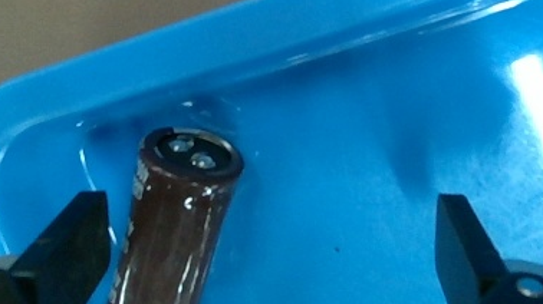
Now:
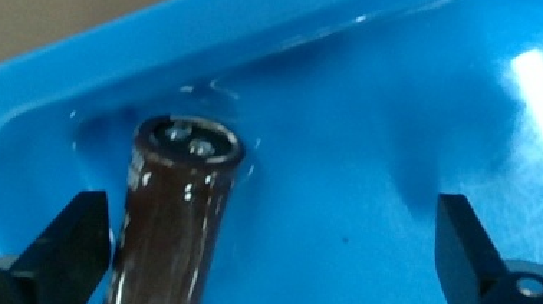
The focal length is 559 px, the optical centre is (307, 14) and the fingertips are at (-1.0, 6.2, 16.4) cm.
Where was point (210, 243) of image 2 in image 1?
[209, 250]
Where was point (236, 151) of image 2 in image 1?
[235, 164]
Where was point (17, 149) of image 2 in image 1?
[28, 155]
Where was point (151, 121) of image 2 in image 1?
[156, 133]
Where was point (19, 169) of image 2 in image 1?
[29, 173]
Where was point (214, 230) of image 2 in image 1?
[213, 238]
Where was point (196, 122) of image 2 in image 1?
[198, 135]
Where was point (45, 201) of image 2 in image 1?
[51, 202]
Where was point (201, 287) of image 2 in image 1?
[200, 291]
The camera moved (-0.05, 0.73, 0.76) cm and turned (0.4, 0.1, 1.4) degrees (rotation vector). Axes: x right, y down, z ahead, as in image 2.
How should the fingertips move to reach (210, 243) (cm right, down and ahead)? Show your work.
Same point in image 1: (209, 250)
Lens distortion: small, but the parallax is too slight for a reliable depth
Depth: about 14.5 cm
Right of the camera = (x - centre x) * depth / focal length = (210 - 307) * 14.5 / 559 = -2.5 cm
Down from the camera = (y - centre y) * depth / focal length = (243 - 14) * 14.5 / 559 = 5.9 cm
Offset = (right, down, depth) - fingertips = (-2.5, 5.9, 14.5) - (-1.0, 6.2, 16.4) = (-1.5, -0.3, -1.9) cm
Between the fingers? yes
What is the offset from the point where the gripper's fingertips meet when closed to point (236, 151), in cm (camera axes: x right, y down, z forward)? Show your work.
Same point in image 1: (235, 164)
Lens distortion: small
Corrected for the turn = (235, 164) rotated by (-0.4, -0.1, -1.4) degrees = (238, 170)
Disparity in y = 170 - 151 = 19 px
Pixels from centre = 170 - 14 = 156 px
Depth = (focal length * move down - pixels from centre * move ahead) / disparity = (559 * 0.73 - 156 * 0.76) / 19 = (408.07 - 118.56) / 19 = 289.51 / 19 = 15.2 cm
Right of the camera = (x - centre x) * depth / focal length = (236 - 307) * 15.2 / 559 = -1.9 cm
Down from the camera = (y - centre y) * depth / focal length = (151 - 14) * 15.2 / 559 = 3.7 cm
Offset = (right, down, depth) - fingertips = (-1.9, 3.7, 15.2) - (-1.0, 6.2, 16.4) = (-0.9, -2.5, -1.2) cm
Between the fingers? no
